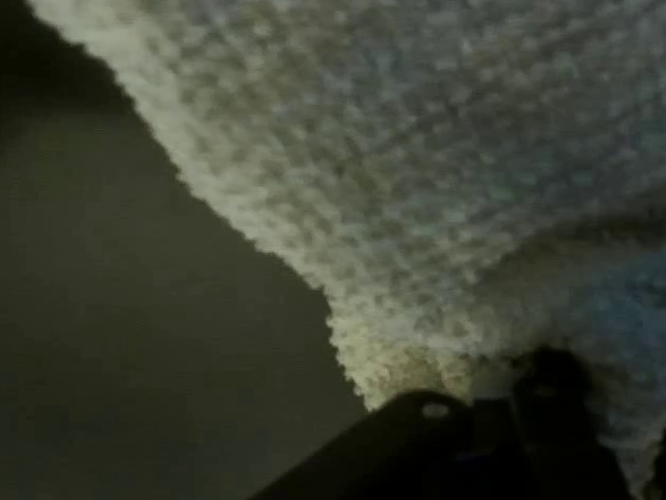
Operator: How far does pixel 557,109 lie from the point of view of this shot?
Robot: approx. 11.4 centimetres
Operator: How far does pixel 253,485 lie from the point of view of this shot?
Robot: approx. 22.4 centimetres
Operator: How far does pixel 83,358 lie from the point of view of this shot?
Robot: approx. 19.0 centimetres
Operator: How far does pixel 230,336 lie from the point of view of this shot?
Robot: approx. 18.8 centimetres
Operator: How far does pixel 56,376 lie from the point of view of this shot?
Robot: approx. 19.3 centimetres
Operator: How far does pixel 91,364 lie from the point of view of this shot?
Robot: approx. 19.1 centimetres
